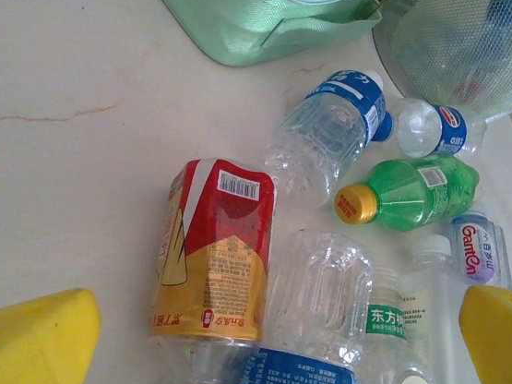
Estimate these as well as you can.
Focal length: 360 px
> Counting items across the picture from one side, which side, left or right, should you count from for the green bottle at <410, 195> to be counted before the red-labelled bottle at <219, 246>?
a: left b: right
b
> To push the green bottle at <410, 195> off the nearer of the photo's left and right edges, which side of it do I poke, left or right?
a: left b: right
a
